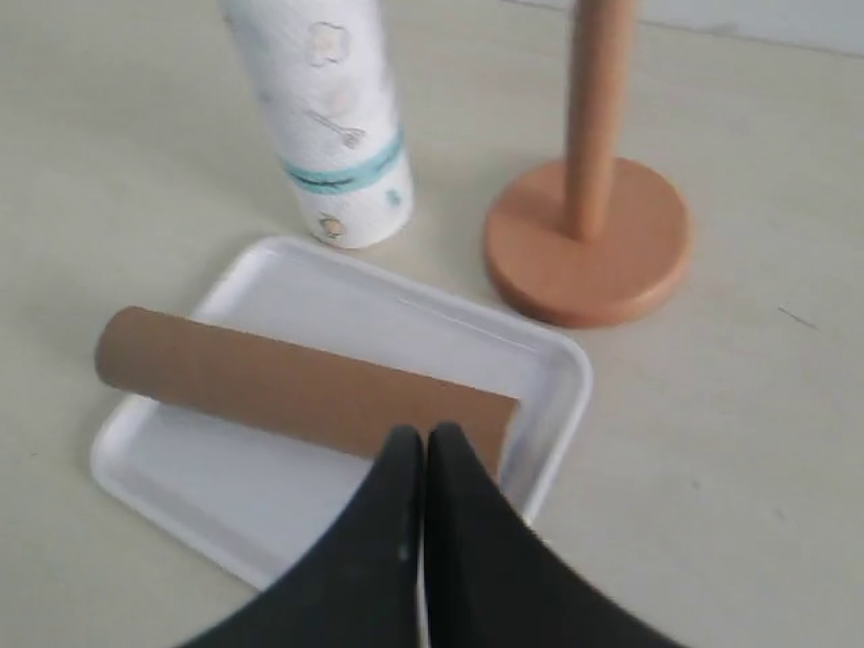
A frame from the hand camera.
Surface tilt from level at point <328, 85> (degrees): 83
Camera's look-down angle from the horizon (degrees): 57
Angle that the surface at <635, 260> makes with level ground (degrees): 1
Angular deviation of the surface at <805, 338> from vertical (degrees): 90
